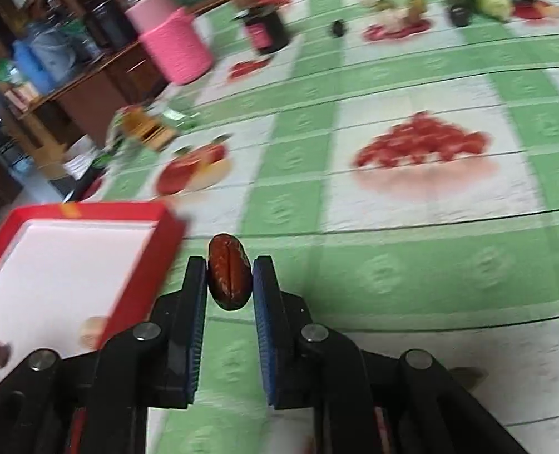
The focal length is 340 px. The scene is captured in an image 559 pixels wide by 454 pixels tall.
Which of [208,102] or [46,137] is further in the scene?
[46,137]

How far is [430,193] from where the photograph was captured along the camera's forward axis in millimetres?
186

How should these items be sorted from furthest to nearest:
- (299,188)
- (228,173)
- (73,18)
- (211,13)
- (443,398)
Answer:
1. (73,18)
2. (211,13)
3. (228,173)
4. (299,188)
5. (443,398)

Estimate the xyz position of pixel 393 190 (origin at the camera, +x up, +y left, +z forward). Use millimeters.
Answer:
(21, -70, 199)

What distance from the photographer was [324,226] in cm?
20.4

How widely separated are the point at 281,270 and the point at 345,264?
0.04 meters

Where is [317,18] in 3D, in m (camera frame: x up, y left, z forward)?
(0.305, -0.067, 0.441)

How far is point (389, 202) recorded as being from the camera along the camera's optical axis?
7.69 inches

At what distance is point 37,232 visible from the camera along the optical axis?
32.3 centimetres

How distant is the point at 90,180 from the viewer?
37.6 cm

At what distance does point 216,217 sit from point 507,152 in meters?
0.21

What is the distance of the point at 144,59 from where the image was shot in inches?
50.50

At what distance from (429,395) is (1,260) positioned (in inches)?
16.88

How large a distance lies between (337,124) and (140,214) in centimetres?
17.0

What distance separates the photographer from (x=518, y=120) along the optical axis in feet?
0.61

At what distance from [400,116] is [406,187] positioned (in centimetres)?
7.2

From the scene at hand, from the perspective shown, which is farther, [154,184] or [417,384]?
[154,184]

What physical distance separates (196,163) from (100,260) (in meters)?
0.12

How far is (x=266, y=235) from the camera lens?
8.56 inches

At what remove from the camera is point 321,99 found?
29.1 centimetres

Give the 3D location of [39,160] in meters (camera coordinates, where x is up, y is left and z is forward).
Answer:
(0.425, 1.668, 1.931)

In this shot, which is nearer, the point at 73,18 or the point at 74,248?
the point at 74,248

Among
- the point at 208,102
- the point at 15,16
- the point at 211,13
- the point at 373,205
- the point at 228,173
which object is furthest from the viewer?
the point at 15,16
